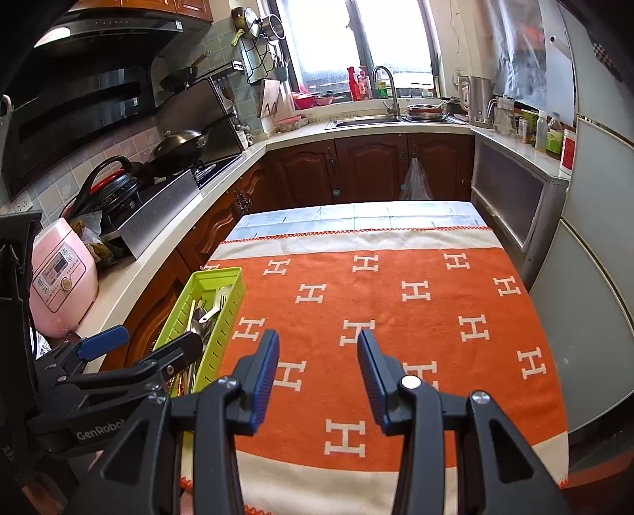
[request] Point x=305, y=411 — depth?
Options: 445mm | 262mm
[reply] 262mm
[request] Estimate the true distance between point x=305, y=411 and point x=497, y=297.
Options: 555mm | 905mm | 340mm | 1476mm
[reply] 340mm
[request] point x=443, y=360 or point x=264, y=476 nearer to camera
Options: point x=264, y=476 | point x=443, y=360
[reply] point x=264, y=476
